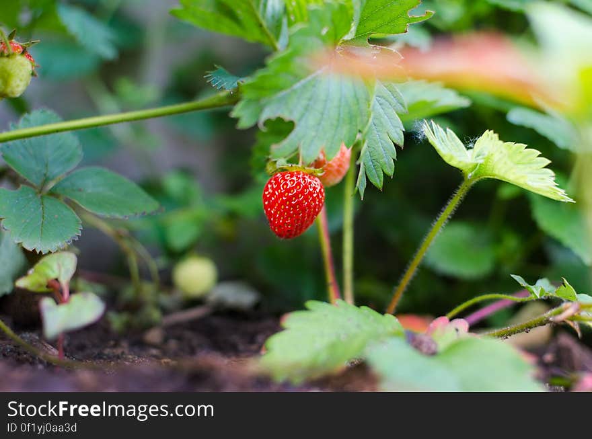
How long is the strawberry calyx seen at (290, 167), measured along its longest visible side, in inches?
0.7 inches.
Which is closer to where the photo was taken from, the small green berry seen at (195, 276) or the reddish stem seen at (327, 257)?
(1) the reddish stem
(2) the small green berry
1
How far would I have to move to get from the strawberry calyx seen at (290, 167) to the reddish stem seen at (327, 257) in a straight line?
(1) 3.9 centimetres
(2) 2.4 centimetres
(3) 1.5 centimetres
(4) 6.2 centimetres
4
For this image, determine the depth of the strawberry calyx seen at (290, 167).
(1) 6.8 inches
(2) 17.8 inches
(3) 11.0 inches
3
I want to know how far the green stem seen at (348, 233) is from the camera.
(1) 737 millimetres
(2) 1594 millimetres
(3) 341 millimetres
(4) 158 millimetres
3
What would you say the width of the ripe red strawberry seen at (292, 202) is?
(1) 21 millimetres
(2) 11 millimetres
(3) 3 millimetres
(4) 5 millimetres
1
